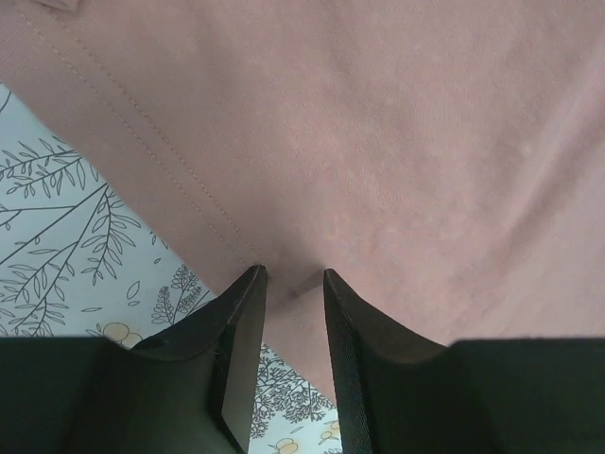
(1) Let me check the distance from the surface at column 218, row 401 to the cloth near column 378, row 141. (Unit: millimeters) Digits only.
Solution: 106
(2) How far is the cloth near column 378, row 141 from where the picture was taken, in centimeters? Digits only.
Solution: 14
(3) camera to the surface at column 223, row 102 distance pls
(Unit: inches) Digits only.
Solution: 5
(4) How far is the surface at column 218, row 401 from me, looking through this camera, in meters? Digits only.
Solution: 0.06
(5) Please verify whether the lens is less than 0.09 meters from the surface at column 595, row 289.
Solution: No.
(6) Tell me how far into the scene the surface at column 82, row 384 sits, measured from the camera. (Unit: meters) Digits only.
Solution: 0.03
